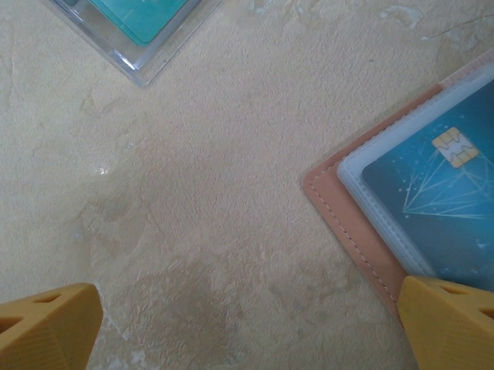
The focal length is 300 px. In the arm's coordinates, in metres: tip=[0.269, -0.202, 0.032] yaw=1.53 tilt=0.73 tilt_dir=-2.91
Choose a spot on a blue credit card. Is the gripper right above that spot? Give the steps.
Blue credit card: pixel (433, 181)
Going straight down, the gripper lands at: (257, 287)
Error right in the picture ≈ 0.058 m
Error up in the picture ≈ 0.033 m
Picture right, in the arm's axes = (cos(yaw), sin(yaw)) = (cos(1.53), sin(1.53)) = (0.041, 0.999)
Picture up, in the arm's axes = (-sin(yaw), cos(yaw)) = (-0.999, 0.041)
Move = error right · picture right + error up · picture up = 0.058 · (0.041, 0.999) + 0.033 · (-0.999, 0.041) = (-0.031, 0.059) m
Goal = tip + move = (0.269, -0.202) + (-0.031, 0.059) = (0.238, -0.143) m
Distance to move = √((-0.031)² + 0.059²) = 0.067 m
Lined up (within 0.02 m)? 0.067 ≥ 0.02, so no
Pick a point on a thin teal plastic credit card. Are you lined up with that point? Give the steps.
Thin teal plastic credit card: pixel (141, 18)
Going straight down, the gripper lands at: (257, 287)
Error right in the picture ≈ -0.046 m
Error up in the picture ≈ 0.108 m
Picture right, in the arm's axes = (cos(yaw), sin(yaw)) = (cos(1.53), sin(1.53)) = (0.041, 0.999)
Picture up, in the arm's axes = (-sin(yaw), cos(yaw)) = (-0.999, 0.041)
Move = error right · picture right + error up · picture up = -0.046 · (0.041, 0.999) + 0.108 · (-0.999, 0.041) = (-0.110, -0.042) m
Goal = tip + move = (0.269, -0.202) + (-0.110, -0.042) = (0.159, -0.244) m
Distance to move = √((-0.110)² + (-0.042)²) = 0.118 m
Lined up (within 0.02 m)? 0.118 ≥ 0.02, so no
